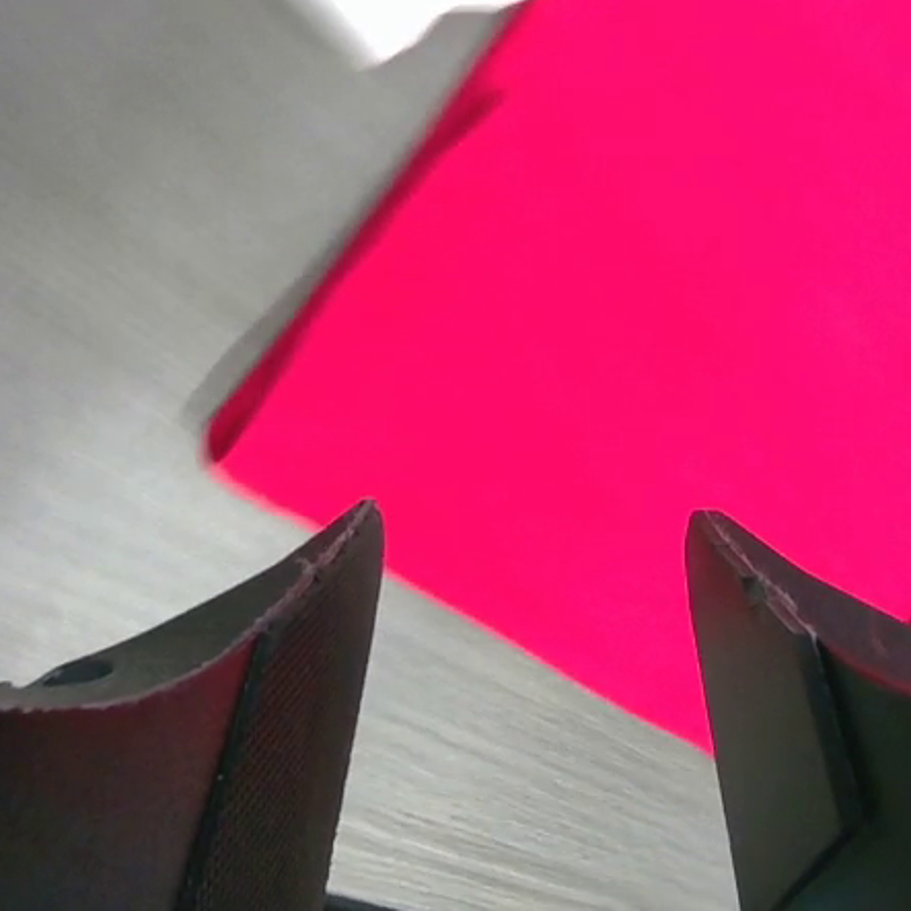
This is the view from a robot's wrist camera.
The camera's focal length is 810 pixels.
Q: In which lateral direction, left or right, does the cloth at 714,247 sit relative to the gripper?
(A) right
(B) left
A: (A)
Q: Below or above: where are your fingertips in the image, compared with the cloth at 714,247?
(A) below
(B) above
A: (A)
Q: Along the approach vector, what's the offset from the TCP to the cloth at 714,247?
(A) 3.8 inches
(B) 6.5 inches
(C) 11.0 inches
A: (B)
